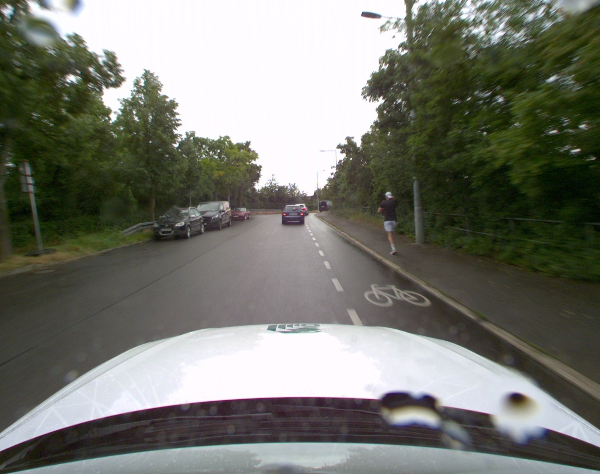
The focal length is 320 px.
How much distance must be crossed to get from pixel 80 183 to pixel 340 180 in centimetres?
2023

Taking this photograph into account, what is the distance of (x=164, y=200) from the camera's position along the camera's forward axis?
2637 cm

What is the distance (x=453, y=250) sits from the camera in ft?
31.9

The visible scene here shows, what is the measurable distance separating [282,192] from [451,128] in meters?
52.3

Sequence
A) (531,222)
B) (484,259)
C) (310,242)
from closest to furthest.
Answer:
(531,222)
(484,259)
(310,242)

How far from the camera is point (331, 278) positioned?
270 inches

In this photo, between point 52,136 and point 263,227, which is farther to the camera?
point 263,227

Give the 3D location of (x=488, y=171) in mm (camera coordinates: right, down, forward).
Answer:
(4295, -1502, 7368)

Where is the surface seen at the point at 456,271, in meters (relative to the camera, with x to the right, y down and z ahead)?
(3.27, 0.69, 6.99)

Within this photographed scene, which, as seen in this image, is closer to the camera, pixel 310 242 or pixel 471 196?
pixel 471 196

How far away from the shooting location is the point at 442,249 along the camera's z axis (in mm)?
9871

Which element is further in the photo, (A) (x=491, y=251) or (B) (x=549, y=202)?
(A) (x=491, y=251)

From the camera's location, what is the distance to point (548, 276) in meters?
6.24

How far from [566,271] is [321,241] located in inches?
324

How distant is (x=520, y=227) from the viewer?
7527mm

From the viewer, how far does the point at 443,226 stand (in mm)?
11205

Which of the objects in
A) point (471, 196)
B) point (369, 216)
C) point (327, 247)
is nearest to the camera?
point (471, 196)

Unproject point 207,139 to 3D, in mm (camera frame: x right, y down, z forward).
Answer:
(-8697, -9007, 28871)

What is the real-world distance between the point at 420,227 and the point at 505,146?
611cm

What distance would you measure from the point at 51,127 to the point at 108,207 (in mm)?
9702

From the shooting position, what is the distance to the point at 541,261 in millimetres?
6638

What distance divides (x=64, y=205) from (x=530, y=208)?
63.2 ft

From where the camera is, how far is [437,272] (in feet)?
23.3
